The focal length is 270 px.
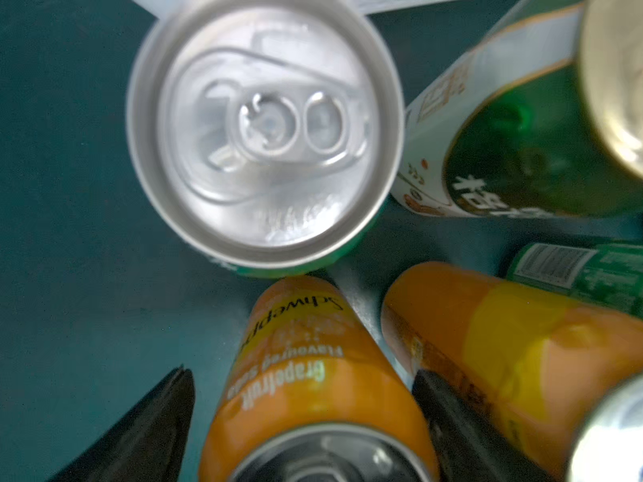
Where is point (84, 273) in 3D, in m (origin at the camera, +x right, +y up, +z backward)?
(-0.144, -0.018, -0.155)

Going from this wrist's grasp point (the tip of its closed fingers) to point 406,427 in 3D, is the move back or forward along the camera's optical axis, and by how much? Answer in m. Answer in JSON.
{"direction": "back", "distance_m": 0.028}

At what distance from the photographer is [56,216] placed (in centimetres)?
15.0

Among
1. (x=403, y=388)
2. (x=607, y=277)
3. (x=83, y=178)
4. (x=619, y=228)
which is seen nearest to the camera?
(x=403, y=388)

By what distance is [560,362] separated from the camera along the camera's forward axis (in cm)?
7.7

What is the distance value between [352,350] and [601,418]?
5.7 centimetres

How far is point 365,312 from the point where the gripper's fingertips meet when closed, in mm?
89

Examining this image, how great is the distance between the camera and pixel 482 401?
85 millimetres

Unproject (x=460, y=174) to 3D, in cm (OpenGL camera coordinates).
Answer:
(4.9, 2.2, -9.9)

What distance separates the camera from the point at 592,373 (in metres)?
0.072

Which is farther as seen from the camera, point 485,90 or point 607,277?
point 607,277

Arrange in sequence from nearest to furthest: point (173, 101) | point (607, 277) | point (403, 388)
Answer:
point (173, 101)
point (403, 388)
point (607, 277)

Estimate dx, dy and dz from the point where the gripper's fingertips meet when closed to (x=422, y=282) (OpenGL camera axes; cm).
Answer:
(6.0, 2.7, -5.2)

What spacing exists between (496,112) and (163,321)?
0.188m

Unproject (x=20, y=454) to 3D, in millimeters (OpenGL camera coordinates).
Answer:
(-188, -125, -159)

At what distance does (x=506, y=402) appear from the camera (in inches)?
3.13

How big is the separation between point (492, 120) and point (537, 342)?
60 mm

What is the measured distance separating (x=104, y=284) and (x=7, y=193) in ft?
0.244

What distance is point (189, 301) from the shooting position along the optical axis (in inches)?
6.45

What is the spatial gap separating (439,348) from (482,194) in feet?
0.186

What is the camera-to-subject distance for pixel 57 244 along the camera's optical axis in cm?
15.1

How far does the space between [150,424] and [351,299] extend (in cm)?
12.4

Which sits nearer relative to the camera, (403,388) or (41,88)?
(403,388)

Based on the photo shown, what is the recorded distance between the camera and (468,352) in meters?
0.096

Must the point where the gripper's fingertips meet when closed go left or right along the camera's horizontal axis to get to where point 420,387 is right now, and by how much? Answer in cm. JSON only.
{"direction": "right", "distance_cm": 4.0}

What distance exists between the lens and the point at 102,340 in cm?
15.9
